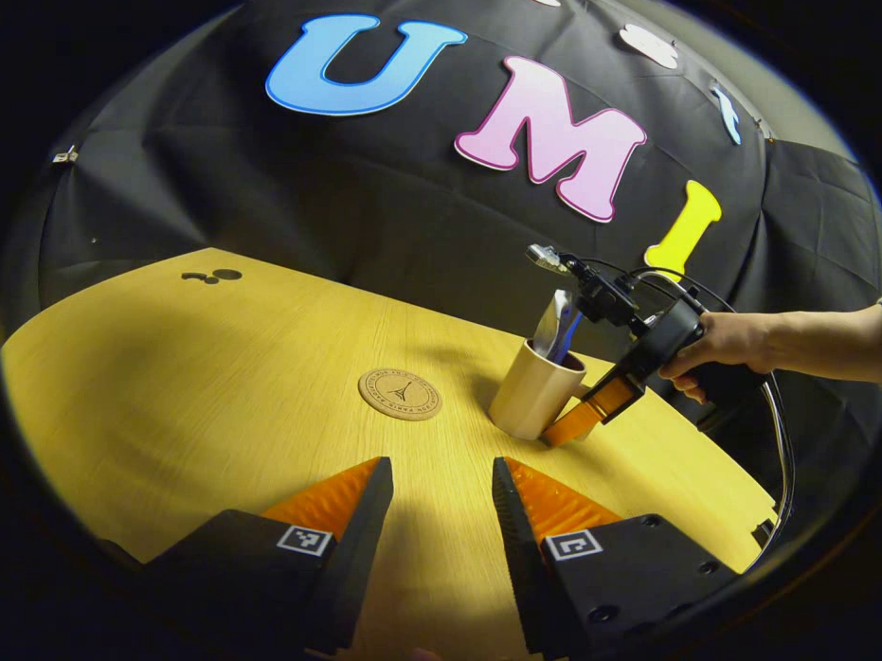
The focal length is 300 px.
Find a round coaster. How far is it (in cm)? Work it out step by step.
Location: (399, 394)
Edges: (358, 385), (441, 404)
Size in the image = √((441 - 358)² + (404 - 385)²) = 85 px
Actual size ≈ 8.9 cm
Distance from the camera = focal length × actual size / size in the image = 300 × 8.9 / 85 = 31.4 cm
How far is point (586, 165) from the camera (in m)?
0.455
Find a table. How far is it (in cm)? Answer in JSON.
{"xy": [204, 378], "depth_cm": 19.3}
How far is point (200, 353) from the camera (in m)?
0.216
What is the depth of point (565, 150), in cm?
43.6
